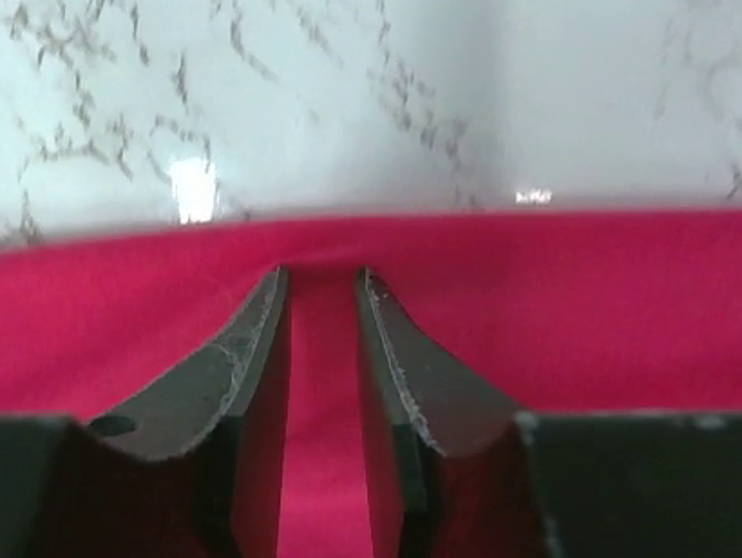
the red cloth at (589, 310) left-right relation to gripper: right
